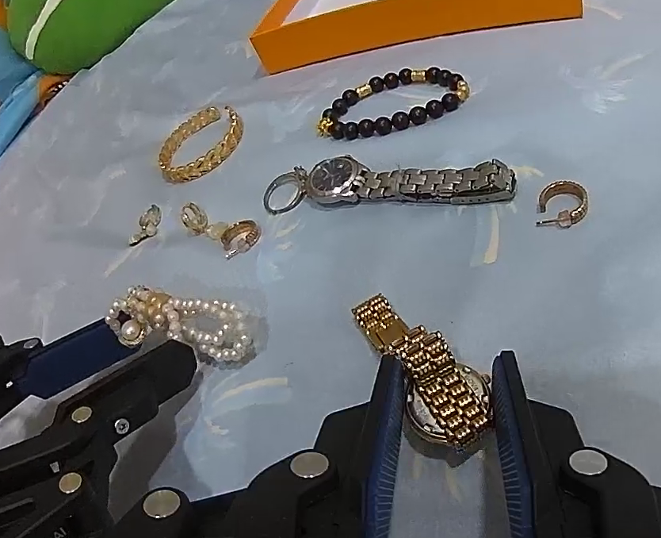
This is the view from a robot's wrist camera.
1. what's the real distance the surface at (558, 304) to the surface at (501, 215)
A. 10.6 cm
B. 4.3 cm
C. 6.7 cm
B
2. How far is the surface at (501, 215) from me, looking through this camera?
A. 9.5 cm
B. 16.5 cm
B
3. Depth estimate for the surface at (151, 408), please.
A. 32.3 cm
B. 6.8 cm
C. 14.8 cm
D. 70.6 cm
C
